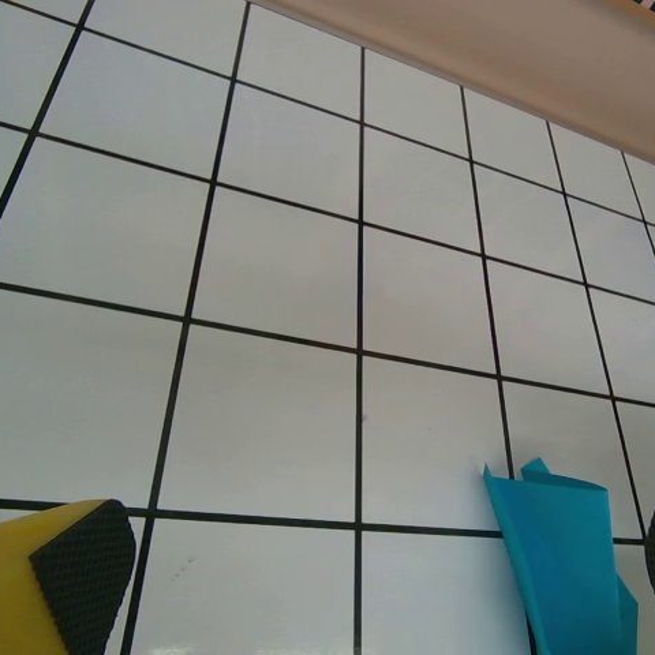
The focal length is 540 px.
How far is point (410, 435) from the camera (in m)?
0.312
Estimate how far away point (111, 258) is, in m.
0.287
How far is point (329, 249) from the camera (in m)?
0.351
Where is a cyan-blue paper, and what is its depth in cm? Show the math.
Position in the image: (553, 517)
Edge pixels: (515, 572), (612, 547)
Span in the image = sqrt((612 - 515)^2 + (572 - 547)^2) = 100 px
Real span: about 5.3 cm
Depth = focal length * real span / span in the image = 540 * 5.3 / 100 = 28.6 cm
